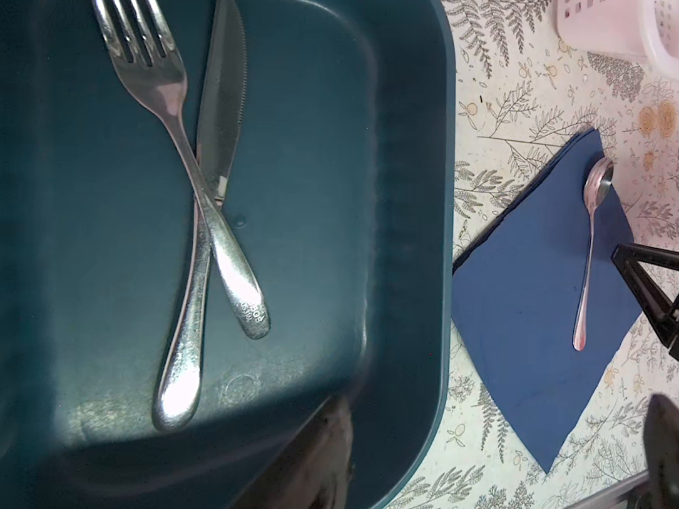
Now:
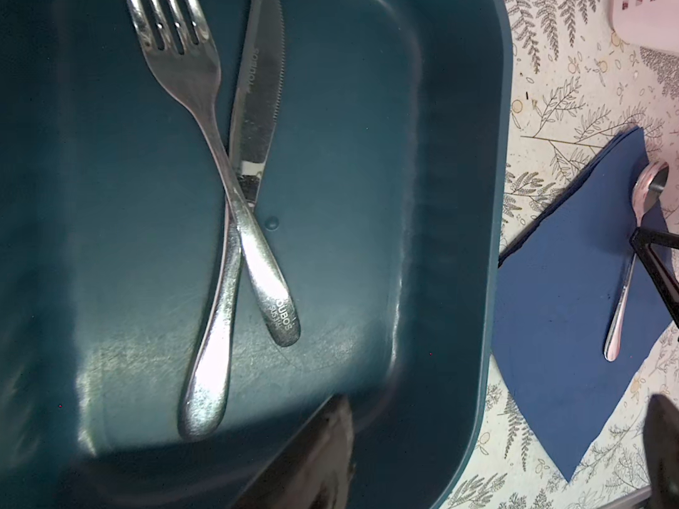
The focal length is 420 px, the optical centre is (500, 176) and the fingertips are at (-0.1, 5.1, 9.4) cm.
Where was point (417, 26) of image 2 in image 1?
[371, 37]
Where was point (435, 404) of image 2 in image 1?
[403, 394]
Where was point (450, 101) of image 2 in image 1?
[404, 105]
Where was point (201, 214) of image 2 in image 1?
[171, 213]
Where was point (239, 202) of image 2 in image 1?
[208, 201]
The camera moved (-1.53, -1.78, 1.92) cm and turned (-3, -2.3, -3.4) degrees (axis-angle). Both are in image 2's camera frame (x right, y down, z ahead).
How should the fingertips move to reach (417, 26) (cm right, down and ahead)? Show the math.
Same point in image 1: (371, 37)
Lens distortion: small
With the camera's turn undone = (371, 37) rotated by (3, 2.3, 3.4) degrees = (396, 7)
Parallax in x = 396 - 417 = -21 px
Pixels from centre = 396 - 500 = -104 px
Depth = (focal length · move right - pixels from centre · move ahead) / parallax = (420 · (-1.53) - (-104) · 1.92) / (-21) = (-642.6 - (-199.68)) / (-21) = -442.92 / (-21) = 21.1 cm
Right of the camera ≈ -4.2 cm
Down from the camera ≈ -7.1 cm
Offset = (right, down, depth) - fingertips = (-4.2, -7.1, 21.1) - (-0.1, 5.1, 9.4) = (-4.1, -12.2, 11.7) cm
Would the fingertips close on that exact spot? no
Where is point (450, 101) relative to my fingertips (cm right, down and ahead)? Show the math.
Same point in image 1: (404, 105)
Lens distortion: small
With the camera's turn undone = (404, 105) rotated by (3, 2.3, 3.4) degrees = (426, 78)
Parallax in x = 426 - 450 = -24 px
Pixels from centre = 426 - 500 = -74 px
Depth = (focal length · move right - pixels from centre · move ahead) / parallax = (420 · (-1.53) - (-74) · 1.92) / (-24) = (-642.6 - (-142.08)) / (-24) = -500.52 / (-24) = 20.9 cm
Right of the camera ≈ -2.5 cm
Down from the camera ≈ -3.5 cm
Offset = (right, down, depth) - fingertips = (-2.5, -3.5, 20.9) - (-0.1, 5.1, 9.4) = (-2.4, -8.6, 11.5) cm
Would the fingertips close on that exact spot? no
